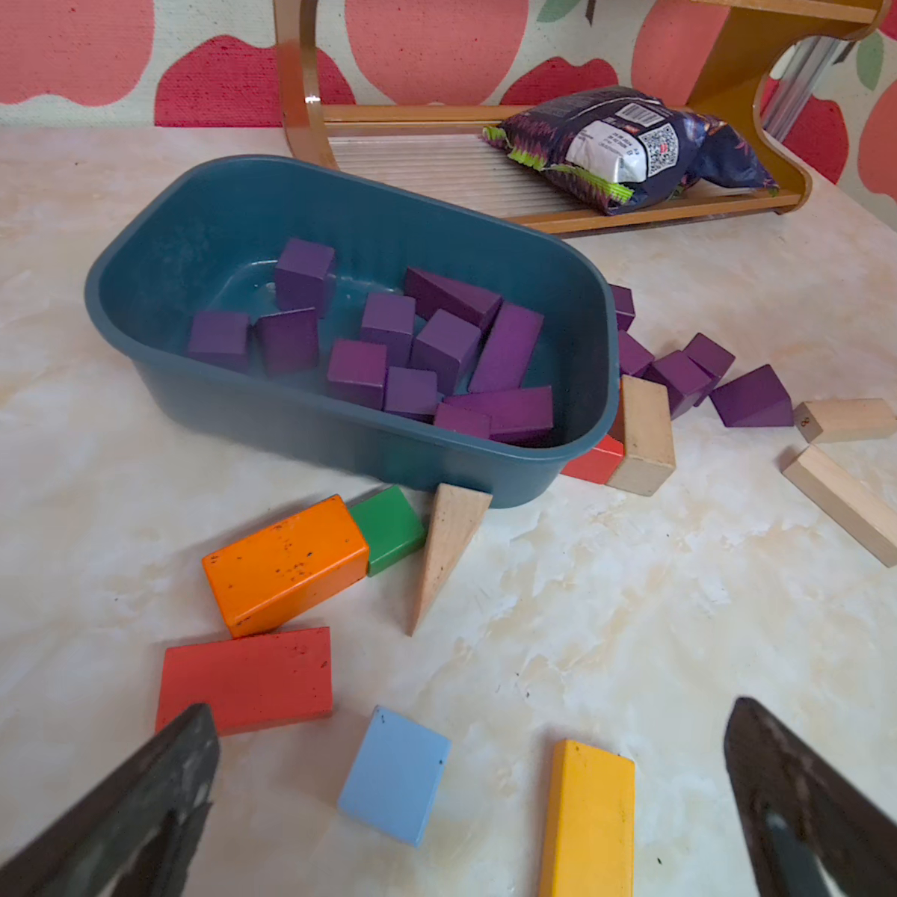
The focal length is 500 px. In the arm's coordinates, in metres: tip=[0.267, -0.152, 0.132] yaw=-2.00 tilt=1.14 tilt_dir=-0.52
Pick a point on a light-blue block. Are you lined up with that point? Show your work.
Light-blue block: pixel (395, 774)
Where the gripper would land, going straight down: (412, 781)
Gap right in the picture ≈ -0.005 m
Gap up in the picture ≈ 0.002 m
Picture right, in the arm's axes = (cos(yaw), sin(yaw)) = (cos(-2.00), sin(-2.00)) = (-0.416, -0.909)
Picture up, in the arm's axes = (-sin(yaw), cos(yaw)) = (0.909, -0.416)
Move = gap right × picture right + gap up × picture up = -0.005 × (-0.416, -0.909) + 0.002 × (0.909, -0.416) = (0.004, 0.004) m
New position = tip + move = (0.267, -0.152) + (0.004, 0.004) = (0.271, -0.148) m
Length of the move = √(0.004² + 0.004²) = 0.006 m
Lined up (within 0.02 m)? 0.006 < 0.02, so yes
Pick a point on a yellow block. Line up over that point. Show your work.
Yellow block: pixel (585, 814)
Where the gripper would land, going straight down: (412, 781)
Gap right in the picture ≈ 0.066 m
Gap up in the picture ≈ -0.007 m
Picture right, in the arm's axes = (cos(yaw), sin(yaw)) = (cos(-2.00), sin(-2.00)) = (-0.416, -0.909)
Picture up, in the arm's axes = (-sin(yaw), cos(yaw)) = (0.909, -0.416)
Move = gap right × picture right + gap up × picture up = 0.066 × (-0.416, -0.909) + (-0.007) × (0.909, -0.416) = (-0.034, -0.057) m
New position = tip + move = (0.267, -0.152) + (-0.034, -0.057) = (0.233, -0.209) m
Length of the move = √((-0.034)² + (-0.057)²) = 0.066 m
Lined up already (within 0.02 m)? 0.066 ≥ 0.02, so no
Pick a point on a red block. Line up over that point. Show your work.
Red block: pixel (244, 674)
Where the gripper would land, going straight down: (412, 781)
Gap right in the picture ≈ -0.062 m
Gap up in the picture ≈ 0.033 m
Picture right, in the arm's axes = (cos(yaw), sin(yaw)) = (cos(-2.00), sin(-2.00)) = (-0.416, -0.909)
Picture up, in the arm's axes = (-sin(yaw), cos(yaw)) = (0.909, -0.416)
Move = gap right × picture right + gap up × picture up = -0.062 × (-0.416, -0.909) + 0.033 × (0.909, -0.416) = (0.056, 0.043) m
New position = tip + move = (0.267, -0.152) + (0.056, 0.043) = (0.323, -0.109) m
Length of the move = √(0.056² + 0.043²) = 0.071 m
Lined up already (within 0.02 m)? 0.071 ≥ 0.02, so no
